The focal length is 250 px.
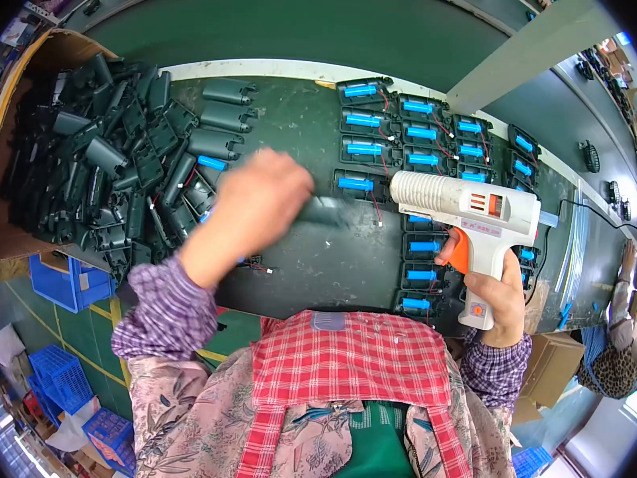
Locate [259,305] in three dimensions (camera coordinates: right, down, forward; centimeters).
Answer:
(-9.6, 10.8, 38.4)

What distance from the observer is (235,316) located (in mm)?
1093

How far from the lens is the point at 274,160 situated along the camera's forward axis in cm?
24.5

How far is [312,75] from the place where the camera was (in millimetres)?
346

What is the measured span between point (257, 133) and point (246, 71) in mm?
133

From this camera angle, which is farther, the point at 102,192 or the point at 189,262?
the point at 102,192

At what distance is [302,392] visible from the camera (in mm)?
201

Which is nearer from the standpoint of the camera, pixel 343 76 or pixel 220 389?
pixel 220 389

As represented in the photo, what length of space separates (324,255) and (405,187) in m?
0.17

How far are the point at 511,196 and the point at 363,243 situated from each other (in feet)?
0.77

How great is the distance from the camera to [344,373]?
0.22 metres

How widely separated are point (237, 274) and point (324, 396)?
0.820 feet

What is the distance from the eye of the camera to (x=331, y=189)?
1.176 feet

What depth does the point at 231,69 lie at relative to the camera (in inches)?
13.54

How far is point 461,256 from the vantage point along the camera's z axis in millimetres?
242

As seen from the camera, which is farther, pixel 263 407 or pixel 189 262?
pixel 189 262

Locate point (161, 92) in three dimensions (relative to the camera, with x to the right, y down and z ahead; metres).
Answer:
(-0.294, -0.280, 0.329)

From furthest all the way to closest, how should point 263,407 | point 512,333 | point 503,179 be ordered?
point 503,179, point 512,333, point 263,407

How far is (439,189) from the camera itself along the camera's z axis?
227 millimetres

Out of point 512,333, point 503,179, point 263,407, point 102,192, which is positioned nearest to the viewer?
point 263,407

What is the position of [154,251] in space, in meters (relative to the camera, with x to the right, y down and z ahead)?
(-0.275, 0.020, 0.344)

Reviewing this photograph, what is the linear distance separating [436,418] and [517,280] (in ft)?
0.56

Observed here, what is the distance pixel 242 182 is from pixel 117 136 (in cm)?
32.2
